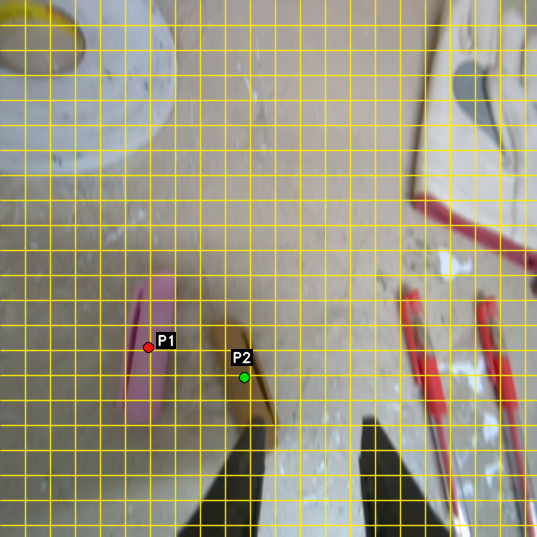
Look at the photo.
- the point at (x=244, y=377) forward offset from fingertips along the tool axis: 3.7cm
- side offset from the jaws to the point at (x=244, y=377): 2.9cm left
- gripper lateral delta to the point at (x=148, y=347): 6.6cm left
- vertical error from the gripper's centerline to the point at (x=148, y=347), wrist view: 0.5cm up
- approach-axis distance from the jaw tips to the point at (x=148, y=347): 3.6cm
